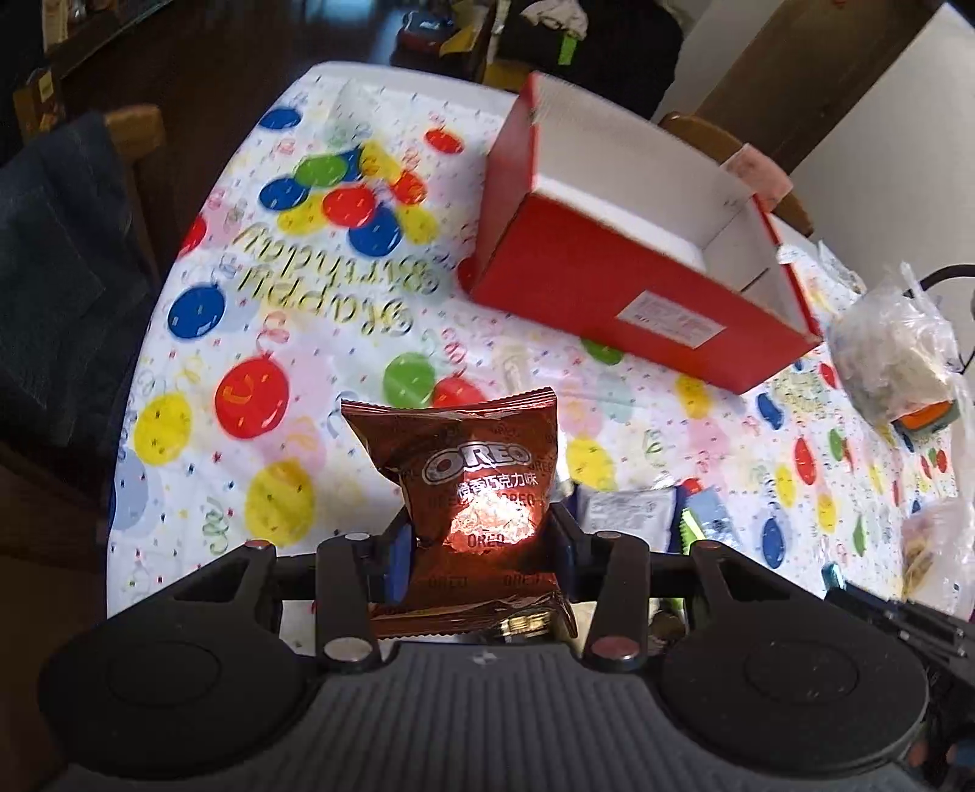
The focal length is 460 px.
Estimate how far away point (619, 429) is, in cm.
32.4
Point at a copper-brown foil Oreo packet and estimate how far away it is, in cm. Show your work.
Position in the image: (472, 471)
Opposite edges: (449, 408), (468, 631)
Span in pixels = sqrt((468 - 449)**2 + (631 - 408)**2) = 224 px
Actual span ~ 7.2 cm
Depth = focal length * actual span / span in pixels = 460 * 7.2 / 224 = 14.8 cm
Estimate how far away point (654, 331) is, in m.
0.33
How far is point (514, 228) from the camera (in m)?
0.26
